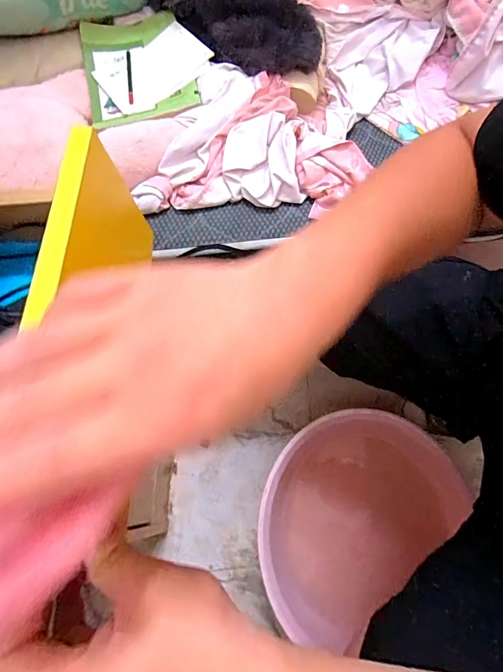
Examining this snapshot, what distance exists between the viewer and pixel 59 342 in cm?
19.4

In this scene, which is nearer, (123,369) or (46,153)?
(123,369)

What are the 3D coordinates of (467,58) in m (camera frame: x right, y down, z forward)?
(0.372, -0.478, 0.539)

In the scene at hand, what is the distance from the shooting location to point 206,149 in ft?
2.020

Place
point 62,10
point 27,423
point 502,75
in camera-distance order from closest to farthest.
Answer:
1. point 27,423
2. point 502,75
3. point 62,10

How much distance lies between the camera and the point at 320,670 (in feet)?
0.891

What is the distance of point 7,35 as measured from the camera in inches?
23.73

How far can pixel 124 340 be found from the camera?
7.52 inches

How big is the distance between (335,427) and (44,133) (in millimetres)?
704

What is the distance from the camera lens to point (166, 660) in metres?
0.252

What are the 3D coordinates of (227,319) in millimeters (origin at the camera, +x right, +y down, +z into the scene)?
(-10, -13, 199)

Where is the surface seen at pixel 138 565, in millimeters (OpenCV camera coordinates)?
(-60, 121, 273)

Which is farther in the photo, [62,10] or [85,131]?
[62,10]

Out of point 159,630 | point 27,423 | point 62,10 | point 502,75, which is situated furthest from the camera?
point 62,10

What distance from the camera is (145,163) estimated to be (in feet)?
1.959

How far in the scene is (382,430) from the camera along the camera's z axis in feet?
2.510

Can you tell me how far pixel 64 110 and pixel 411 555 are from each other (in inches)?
36.11

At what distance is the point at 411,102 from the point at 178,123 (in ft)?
1.400

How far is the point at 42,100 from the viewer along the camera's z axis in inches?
23.55

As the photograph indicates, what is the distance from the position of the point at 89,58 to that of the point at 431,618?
942mm

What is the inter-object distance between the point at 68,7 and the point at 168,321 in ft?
2.407

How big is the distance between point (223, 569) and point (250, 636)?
622mm

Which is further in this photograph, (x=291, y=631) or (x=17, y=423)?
(x=291, y=631)
